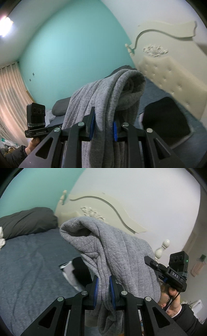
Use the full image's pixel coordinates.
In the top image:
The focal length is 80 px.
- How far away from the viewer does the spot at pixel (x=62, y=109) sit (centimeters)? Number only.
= 136.1
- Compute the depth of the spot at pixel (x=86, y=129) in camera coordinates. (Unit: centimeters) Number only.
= 7.1
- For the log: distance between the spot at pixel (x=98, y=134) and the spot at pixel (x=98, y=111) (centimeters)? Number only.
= 2.8
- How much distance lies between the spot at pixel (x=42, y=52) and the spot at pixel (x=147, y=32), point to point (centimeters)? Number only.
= 194.2
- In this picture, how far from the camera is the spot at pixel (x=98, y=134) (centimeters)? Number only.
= 8.1
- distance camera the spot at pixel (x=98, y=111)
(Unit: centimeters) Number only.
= 9.2
